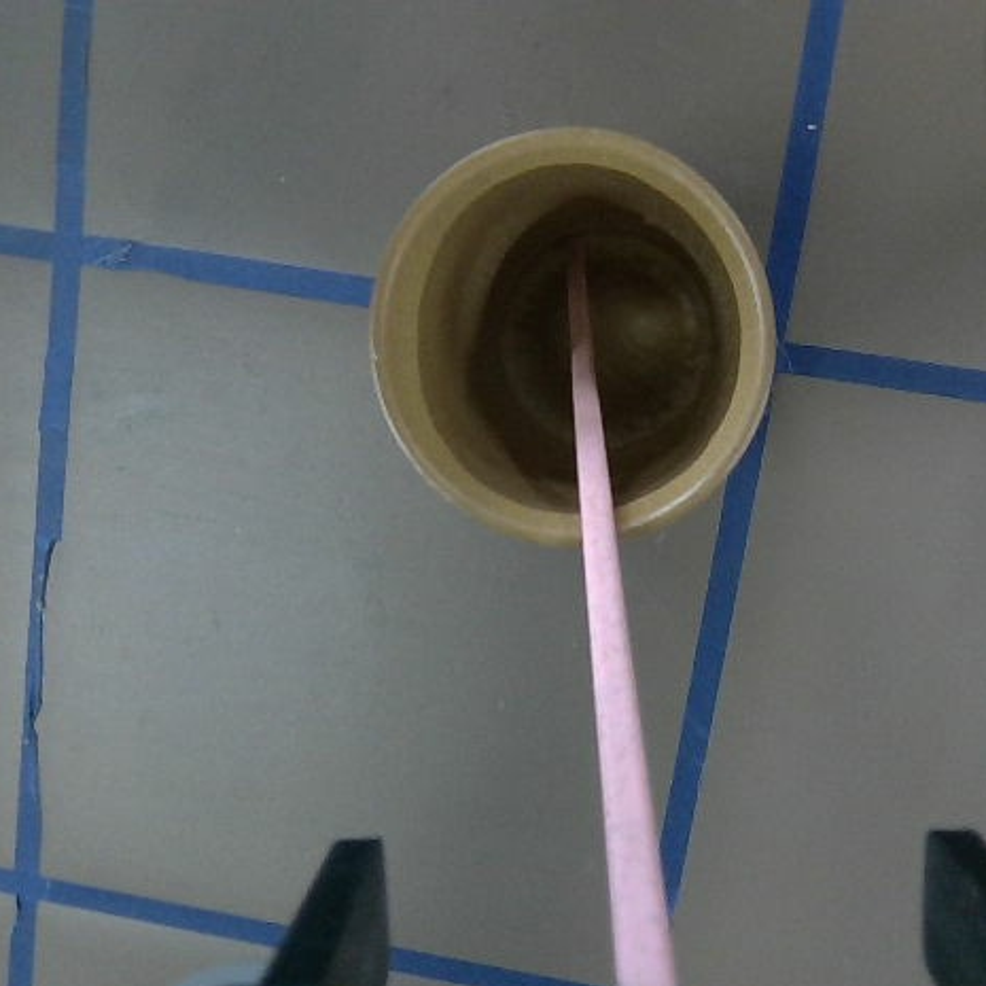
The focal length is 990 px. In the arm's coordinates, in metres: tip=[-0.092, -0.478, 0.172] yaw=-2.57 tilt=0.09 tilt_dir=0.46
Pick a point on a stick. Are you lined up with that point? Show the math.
Stick: pixel (611, 700)
Going straight down, the gripper lands at: (649, 863)
Offset right in the picture ~ -0.005 m
Offset up in the picture ~ 0.025 m
Picture right, in the arm's axes = (cos(yaw), sin(yaw)) = (cos(-2.57), sin(-2.57)) = (-0.841, -0.541)
Picture up, in the arm's axes = (-sin(yaw), cos(yaw)) = (0.541, -0.841)
Move = offset right * picture right + offset up * picture up = -0.005 * (-0.841, -0.541) + 0.025 * (0.541, -0.841) = (0.018, -0.018) m
Goal = tip + move = (-0.092, -0.478) + (0.018, -0.018) = (-0.074, -0.496) m
Distance to move = sqrt(0.018**2 + (-0.018)**2) = 0.025 m
Lined up (within 0.02 m)? 0.025 >= 0.02, so no
